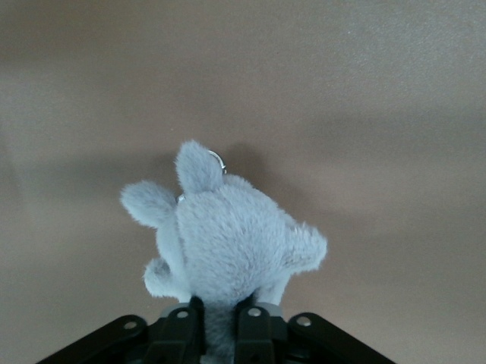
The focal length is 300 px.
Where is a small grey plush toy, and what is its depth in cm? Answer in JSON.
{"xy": [228, 246], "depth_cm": 11.7}
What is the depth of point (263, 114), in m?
0.181
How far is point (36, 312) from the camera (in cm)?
23.5
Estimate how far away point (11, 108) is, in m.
0.195
